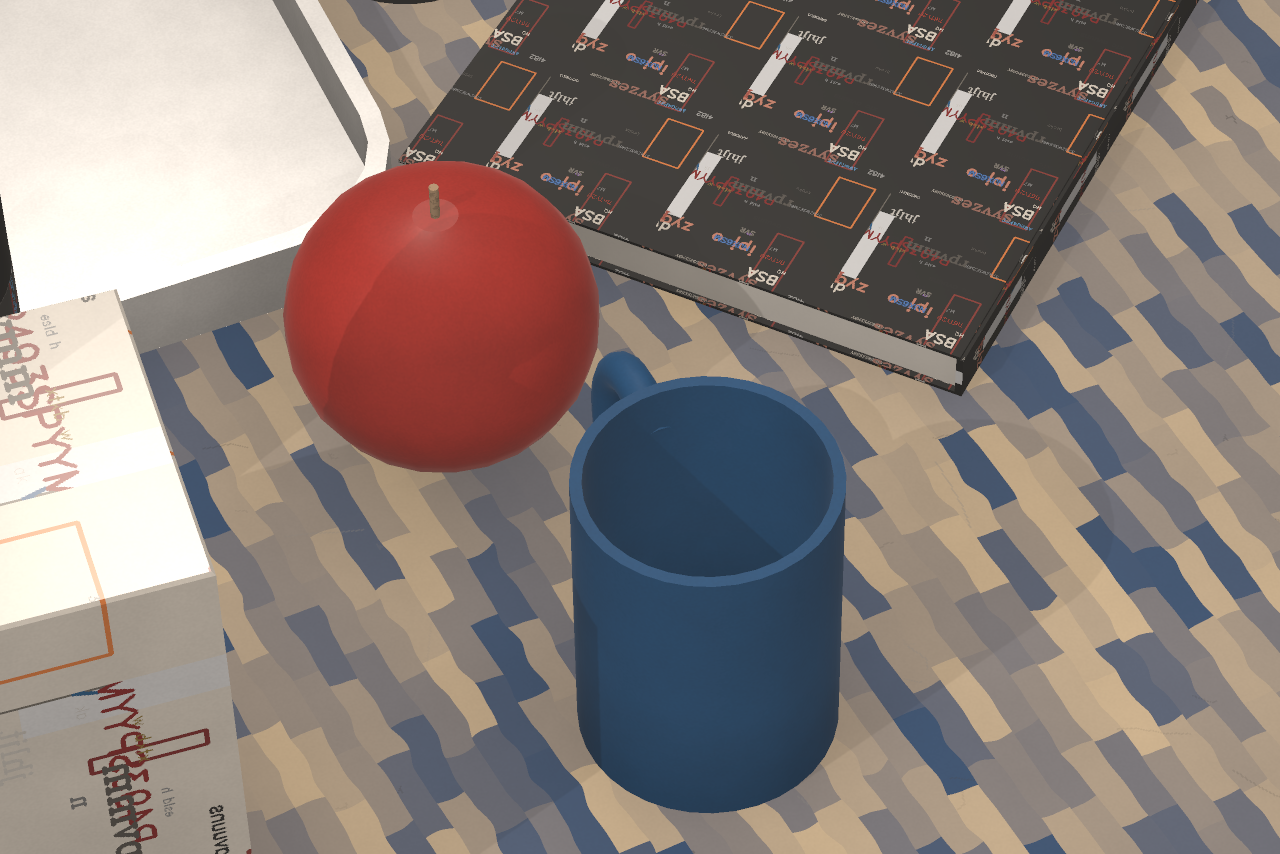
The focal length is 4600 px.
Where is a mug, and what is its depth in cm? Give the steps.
Pixel: (695, 647)
Edge pixels: (696, 812), (711, 376)
Size in pixels = √((711 − 696)² + (812 − 376)²) = 436 px
Physical size ≈ 11.0 cm
Depth = focal length × physical size ÷ size in pixels = 4600 × 11.0 ÷ 436 = 116.1 cm
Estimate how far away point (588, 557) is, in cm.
108.8
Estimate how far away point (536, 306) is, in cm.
116.5
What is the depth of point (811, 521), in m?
1.13
